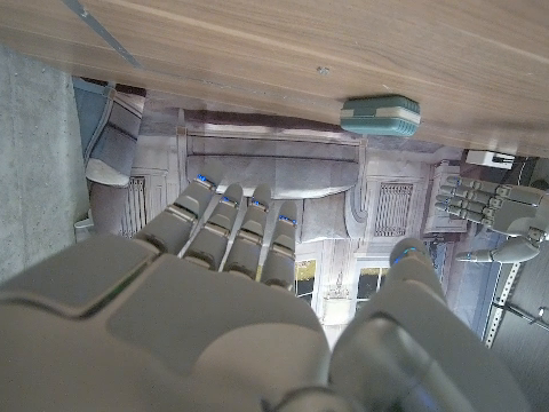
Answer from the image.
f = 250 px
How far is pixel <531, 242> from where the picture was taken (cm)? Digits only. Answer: 45.8
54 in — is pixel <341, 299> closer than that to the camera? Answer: Yes.
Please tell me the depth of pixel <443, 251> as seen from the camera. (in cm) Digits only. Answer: 107.8
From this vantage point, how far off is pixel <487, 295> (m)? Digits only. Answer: 1.217
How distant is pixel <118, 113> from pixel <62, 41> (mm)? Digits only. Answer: 309
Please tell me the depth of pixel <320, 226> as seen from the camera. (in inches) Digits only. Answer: 35.5
